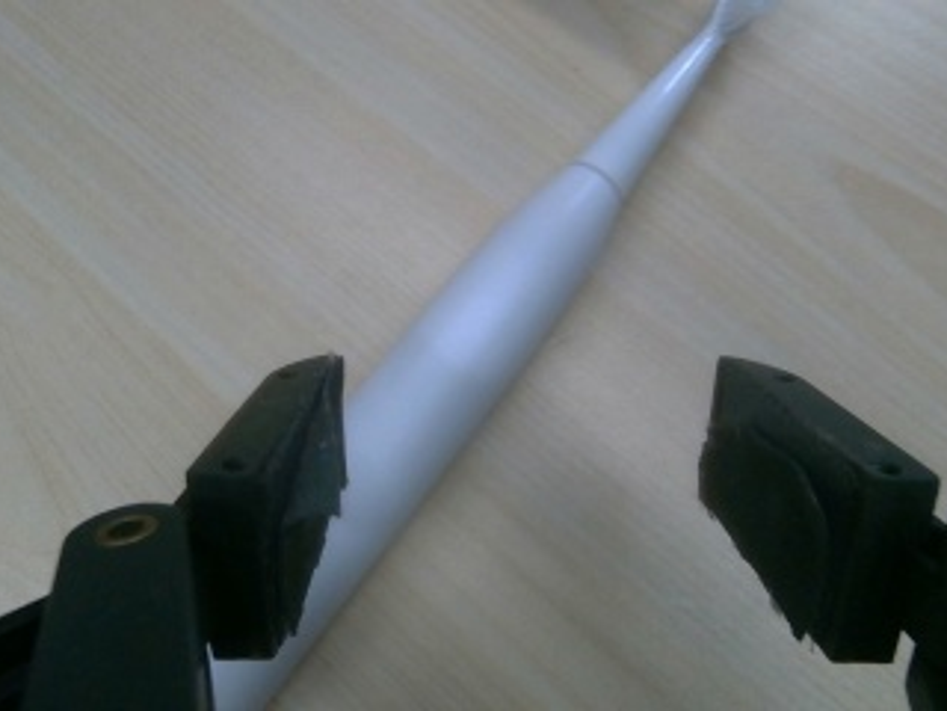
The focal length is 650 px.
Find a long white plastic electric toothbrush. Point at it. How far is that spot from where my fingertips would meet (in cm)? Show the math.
Where the fingertips would meet: pixel (517, 392), depth ≈ 11.2 cm
Long white plastic electric toothbrush: pixel (492, 324), depth ≈ 14.1 cm
Forward = object depth − fingertip depth = 14.1 − 11.2 = 2.9 cm
Right of the fingertips ≈ -0.3 cm
Down from the fingertips ≈ -1.3 cm
Distance = √(forward² + right² + down²) = √(2.9² + (-0.3)² + (-1.3)²) = 3.2 cm
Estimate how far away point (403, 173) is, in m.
0.174
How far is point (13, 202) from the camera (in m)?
0.177
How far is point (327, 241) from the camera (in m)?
0.169
